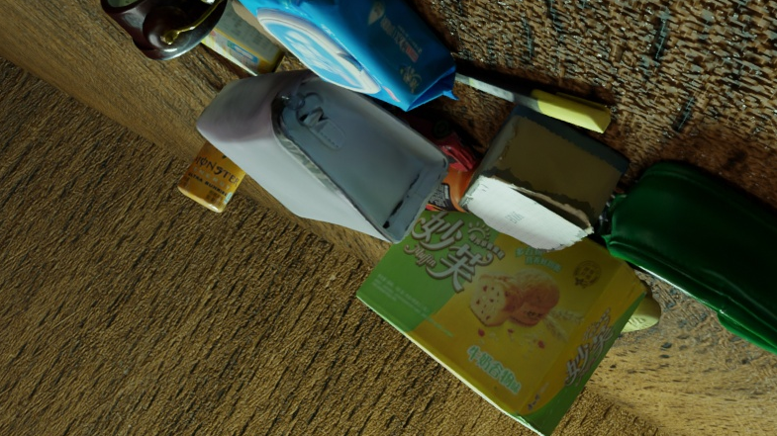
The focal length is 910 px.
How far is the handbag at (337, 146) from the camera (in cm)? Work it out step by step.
Edge pixels: (224, 85), (418, 214)
True size: about 19.1 cm
Apparent size = sqrt((418 - 224)^2 + (214 - 85)^2) = 233 px
Depth = focal length * true size / apparent size = 910 * 19.1 / 233 = 74.6 cm
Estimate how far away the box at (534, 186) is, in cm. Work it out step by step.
Edge pixels: (482, 157), (599, 219)
True size: about 9.4 cm
Apparent size = sqrt((599 - 482)^2 + (219 - 157)^2) = 132 px
Depth = focal length * true size / apparent size = 910 * 9.4 / 132 = 64.8 cm
